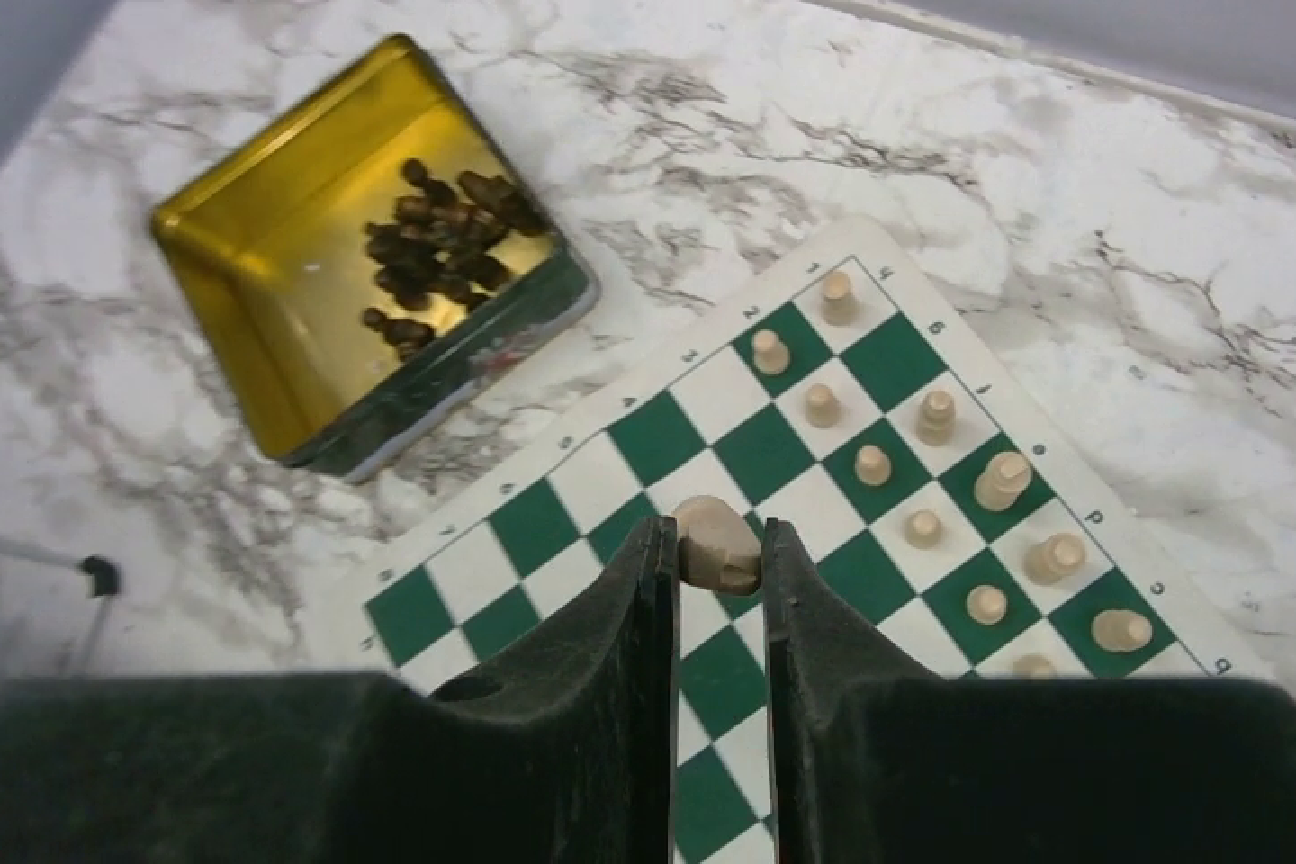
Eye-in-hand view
the gold tin located at (454, 387) physical width (meters): 0.180
the gold tin located at (454, 387) range from camera (meters): 0.384
